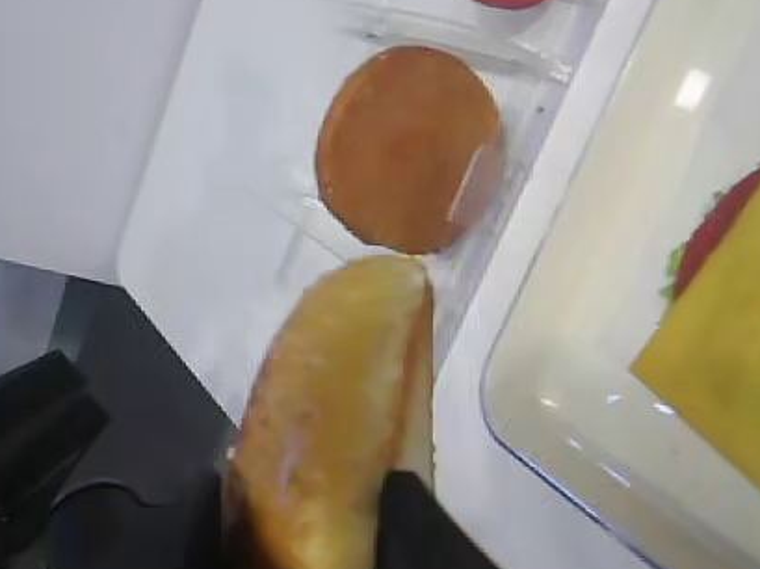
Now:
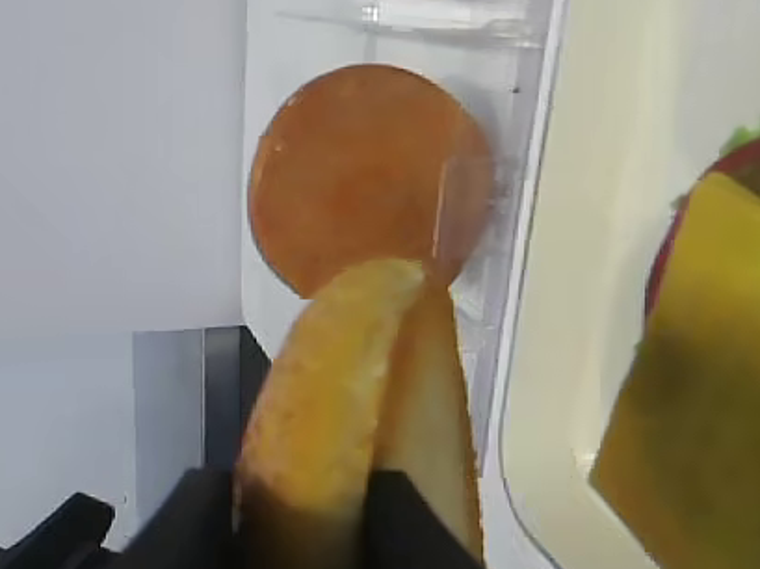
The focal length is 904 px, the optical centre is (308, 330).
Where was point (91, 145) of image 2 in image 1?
[22, 67]
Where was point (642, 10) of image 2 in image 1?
[682, 69]
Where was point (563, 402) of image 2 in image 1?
[539, 347]
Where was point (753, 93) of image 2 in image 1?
out of view
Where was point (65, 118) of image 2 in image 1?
[6, 32]
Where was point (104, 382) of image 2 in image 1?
out of view
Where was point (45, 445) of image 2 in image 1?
out of view
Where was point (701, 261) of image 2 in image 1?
out of view
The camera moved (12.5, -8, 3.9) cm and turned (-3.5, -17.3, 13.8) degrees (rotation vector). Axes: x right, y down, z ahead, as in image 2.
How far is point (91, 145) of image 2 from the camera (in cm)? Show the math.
In image 1: (22, 67)
Lens distortion: small
With the camera's turn undone = (22, 67) rotated by (3.5, 17.3, -13.8) degrees = (241, 64)
Parallax in x = 241 - 91 = 150 px
Pixels from centre = 241 - 308 = -67 px
Depth = (focal length · move right - pixels from centre · move ahead) / parallax = (904 · 12.5 - (-67) · 3.9) / 150 = (11300 - (-261.3)) / 150 = 11561.3 / 150 = 77.1 cm
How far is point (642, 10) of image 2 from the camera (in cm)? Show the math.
In image 1: (682, 69)
Lens distortion: small
With the camera's turn undone = (682, 69) rotated by (3.5, 17.3, -13.8) degrees = (968, -186)
Parallax in x = 968 - 642 = 326 px
Pixels from centre = 968 - 308 = 660 px
Depth = (focal length · move right - pixels from centre · move ahead) / parallax = (904 · 12.5 - 660 · 3.9) / 326 = (11300 - 2574) / 326 = 8726 / 326 = 26.8 cm
